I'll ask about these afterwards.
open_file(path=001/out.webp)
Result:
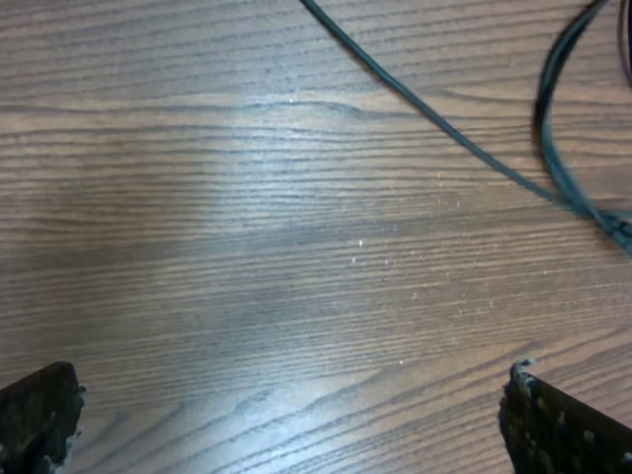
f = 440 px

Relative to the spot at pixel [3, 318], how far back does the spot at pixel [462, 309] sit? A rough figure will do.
7 cm
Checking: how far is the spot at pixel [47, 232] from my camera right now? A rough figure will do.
21 cm
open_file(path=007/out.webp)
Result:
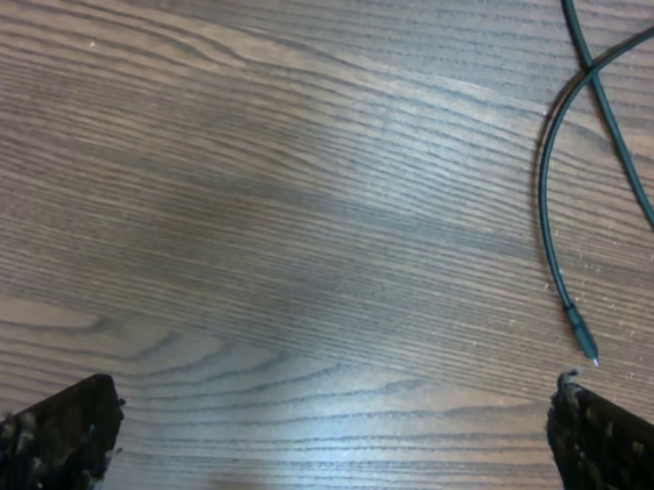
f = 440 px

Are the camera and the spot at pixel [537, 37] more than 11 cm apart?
Yes
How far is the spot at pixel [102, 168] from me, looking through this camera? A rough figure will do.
23 cm
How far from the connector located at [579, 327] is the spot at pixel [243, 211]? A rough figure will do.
20 cm
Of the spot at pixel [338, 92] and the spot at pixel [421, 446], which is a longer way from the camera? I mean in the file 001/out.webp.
The spot at pixel [421, 446]
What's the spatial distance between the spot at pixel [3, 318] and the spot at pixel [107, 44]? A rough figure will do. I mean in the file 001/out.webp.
14 cm
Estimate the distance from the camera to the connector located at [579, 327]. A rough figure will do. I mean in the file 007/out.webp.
24 cm
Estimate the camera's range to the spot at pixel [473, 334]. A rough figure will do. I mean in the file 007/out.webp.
25 cm
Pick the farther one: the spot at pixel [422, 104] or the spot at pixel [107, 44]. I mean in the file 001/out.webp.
The spot at pixel [422, 104]
